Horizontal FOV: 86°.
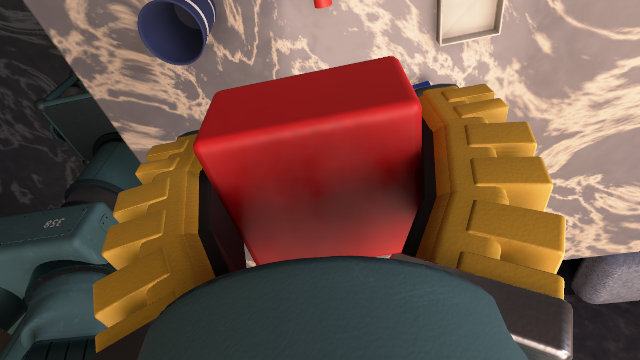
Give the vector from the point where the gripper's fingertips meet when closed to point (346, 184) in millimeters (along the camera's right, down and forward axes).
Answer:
(7, 8, -20)

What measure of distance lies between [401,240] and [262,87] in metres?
0.07

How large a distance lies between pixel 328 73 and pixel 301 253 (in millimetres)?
60

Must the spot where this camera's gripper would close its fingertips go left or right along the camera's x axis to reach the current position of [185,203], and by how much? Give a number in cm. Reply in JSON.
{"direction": "left", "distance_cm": 3.5}

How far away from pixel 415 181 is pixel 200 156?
0.06 m

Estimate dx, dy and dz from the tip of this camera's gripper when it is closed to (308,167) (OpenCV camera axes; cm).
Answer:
(-0.3, 0.3, -2.5)

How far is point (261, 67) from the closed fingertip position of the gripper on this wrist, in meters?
0.51

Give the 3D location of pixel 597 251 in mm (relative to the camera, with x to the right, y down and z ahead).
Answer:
(750, 193, 931)

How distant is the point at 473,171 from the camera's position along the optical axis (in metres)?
0.08

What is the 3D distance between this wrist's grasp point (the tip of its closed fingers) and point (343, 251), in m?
0.03

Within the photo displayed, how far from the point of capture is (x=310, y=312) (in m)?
0.04

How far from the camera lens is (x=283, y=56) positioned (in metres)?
0.57

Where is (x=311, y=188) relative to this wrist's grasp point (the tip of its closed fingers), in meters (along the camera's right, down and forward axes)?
(-0.003, 0.009, -0.020)

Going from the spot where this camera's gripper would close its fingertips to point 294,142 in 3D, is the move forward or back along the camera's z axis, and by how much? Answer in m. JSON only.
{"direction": "back", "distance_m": 0.030}

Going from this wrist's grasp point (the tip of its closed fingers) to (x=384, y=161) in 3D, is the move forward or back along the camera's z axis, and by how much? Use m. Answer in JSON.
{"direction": "back", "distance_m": 0.025}

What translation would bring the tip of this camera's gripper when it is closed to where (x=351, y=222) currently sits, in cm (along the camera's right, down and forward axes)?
(1.0, 2.0, -1.0)

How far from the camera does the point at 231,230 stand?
0.342 feet

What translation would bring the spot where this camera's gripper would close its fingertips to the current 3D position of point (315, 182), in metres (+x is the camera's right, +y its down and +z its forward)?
(-0.001, 0.007, -0.021)

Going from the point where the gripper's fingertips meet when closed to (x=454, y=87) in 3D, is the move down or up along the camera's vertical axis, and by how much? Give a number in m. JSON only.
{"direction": "up", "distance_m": 0.021}

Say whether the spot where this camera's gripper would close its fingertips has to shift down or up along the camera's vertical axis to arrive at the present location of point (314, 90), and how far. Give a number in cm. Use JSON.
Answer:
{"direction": "up", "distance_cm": 1.8}
